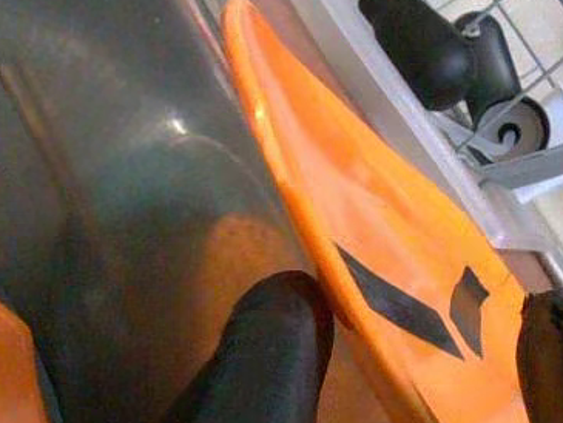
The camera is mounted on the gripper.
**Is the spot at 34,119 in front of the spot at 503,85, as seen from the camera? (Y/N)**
Y

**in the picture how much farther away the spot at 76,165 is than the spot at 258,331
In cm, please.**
16.1 cm

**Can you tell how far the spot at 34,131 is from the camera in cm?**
24.7 cm

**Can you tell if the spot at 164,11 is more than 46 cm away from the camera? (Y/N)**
N

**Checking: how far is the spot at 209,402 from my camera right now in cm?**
6.7 cm

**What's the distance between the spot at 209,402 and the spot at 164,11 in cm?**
18.5 cm

